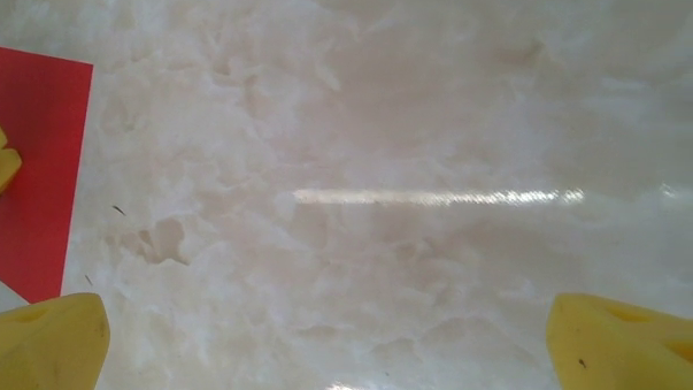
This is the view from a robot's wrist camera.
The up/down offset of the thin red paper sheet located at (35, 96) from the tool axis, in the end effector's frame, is 1.7in down.
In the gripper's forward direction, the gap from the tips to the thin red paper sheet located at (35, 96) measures 10.0in.
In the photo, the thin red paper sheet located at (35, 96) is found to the left of the gripper.
